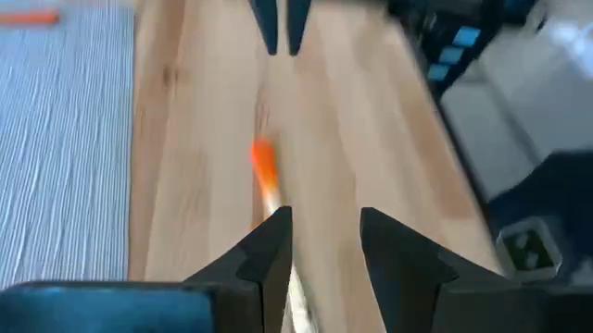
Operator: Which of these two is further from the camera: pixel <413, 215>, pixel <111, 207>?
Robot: Of pixel <413, 215> and pixel <111, 207>, the one farther from the camera is pixel <413, 215>.
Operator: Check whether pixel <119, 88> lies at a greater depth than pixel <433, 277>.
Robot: yes
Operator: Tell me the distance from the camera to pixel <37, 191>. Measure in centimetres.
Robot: Pixel <37, 191> is at a depth of 21.8 cm.
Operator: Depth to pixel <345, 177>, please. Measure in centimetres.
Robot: The scene depth at pixel <345, 177> is 28.8 cm.
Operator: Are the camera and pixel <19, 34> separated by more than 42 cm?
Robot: no
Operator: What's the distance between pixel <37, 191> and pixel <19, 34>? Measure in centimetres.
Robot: Between pixel <37, 191> and pixel <19, 34>, the distance is 17.6 cm.
